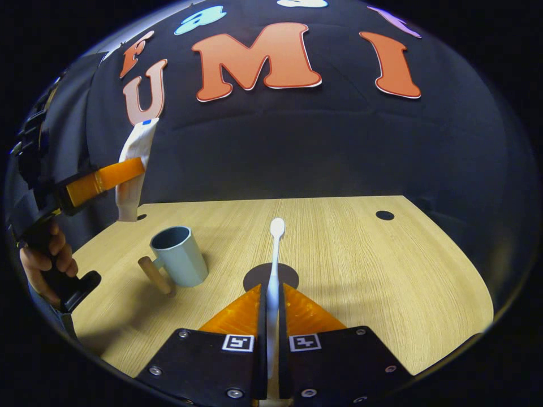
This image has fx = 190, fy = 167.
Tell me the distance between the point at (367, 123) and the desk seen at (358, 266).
16.3 in.

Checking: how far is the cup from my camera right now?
9.3 in.

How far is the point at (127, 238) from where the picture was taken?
17.8 in.

